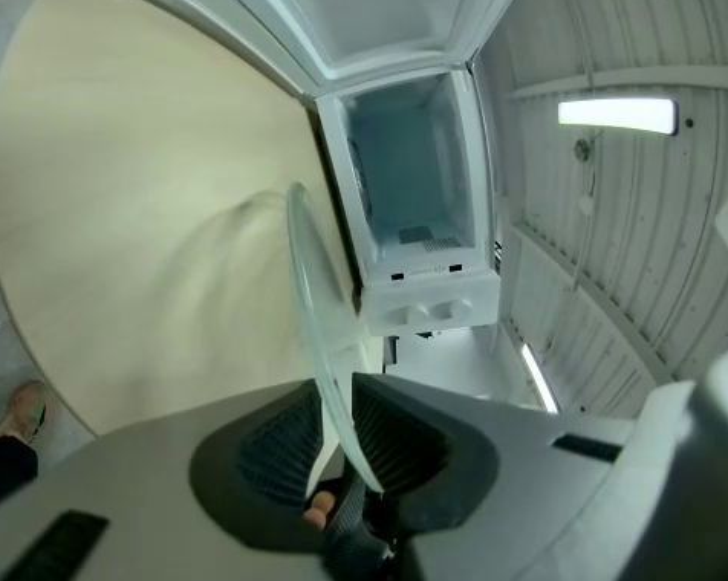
> In terms of distance from the camera, does the spot at column 214, row 113 exceed the spot at column 262, row 197?
No.
> What depth would a depth sensor at the camera report for the spot at column 507, row 337? A rough figure will do. Tell me briefly.
Around 164 in.
> So is the spot at column 421, row 265 further from the camera than 7 in, would you say?
Yes.
> Find the distance between the spot at column 262, row 197 and the spot at column 421, row 265. A rough figure will do. Tell me briefly.
Just about 12 in.
> Find which of the spot at column 286, row 265 and the spot at column 510, row 306 lies farther from the camera. Answer in a sentence.
It's the spot at column 510, row 306.
